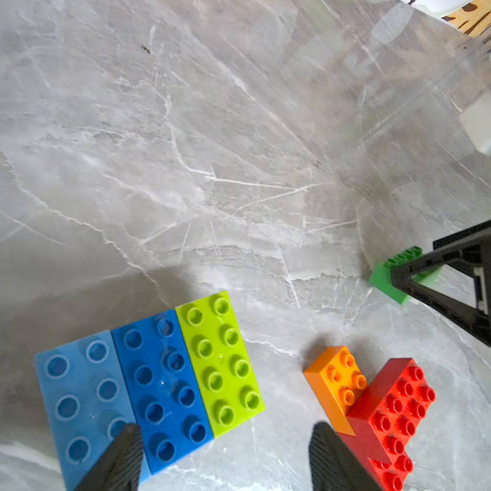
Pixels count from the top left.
Question: If the lime brick at (223, 362) stays put and the pale blue brick at (79, 390) is nudged so they separate, which way is the pale blue brick at (79, 390) nudged, left or right, as the camera sees it?
Answer: left

Question: Which direction would be a mistaken instruction for sliding from the pale blue brick at (79, 390) over to the dark blue brick at (163, 386) in this image, left or right?
Answer: left

